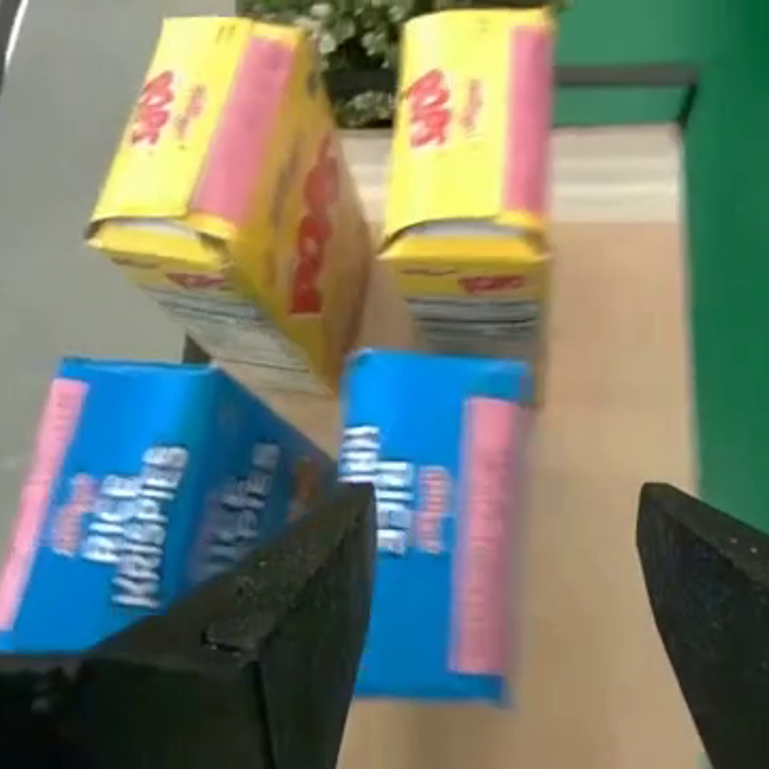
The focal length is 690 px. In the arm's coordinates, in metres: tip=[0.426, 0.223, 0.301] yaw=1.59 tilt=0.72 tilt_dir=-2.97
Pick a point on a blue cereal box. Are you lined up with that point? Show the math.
Blue cereal box: pixel (432, 438)
Spot straight below the gripper: (519, 540)
Gap right in the picture ≈ -0.017 m
Gap up in the picture ≈ 0.020 m
Picture right, in the arm's axes = (cos(yaw), sin(yaw)) = (cos(1.59), sin(1.59)) = (-0.019, 1.000)
Picture up, in the arm's axes = (-sin(yaw), cos(yaw)) = (-1.000, -0.019)
Move = gap right · picture right + gap up · picture up = -0.017 · (-0.019, 1.000) + 0.020 · (-1.000, -0.019) = (-0.020, -0.017) m
New position = tip + move = (0.426, 0.223) + (-0.020, -0.017) = (0.406, 0.206) m
Length of the move = √((-0.020)² + (-0.017)²) = 0.026 m
Lined up (within 0.02 m)? 0.026 ≥ 0.02, so no
